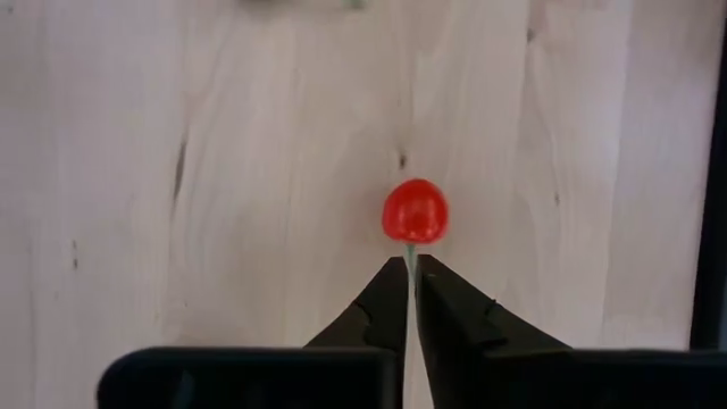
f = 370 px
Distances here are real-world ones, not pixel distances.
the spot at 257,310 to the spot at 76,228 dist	8 cm.
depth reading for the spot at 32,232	14 cm.
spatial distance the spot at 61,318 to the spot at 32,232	3 cm.
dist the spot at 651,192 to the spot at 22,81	26 cm.
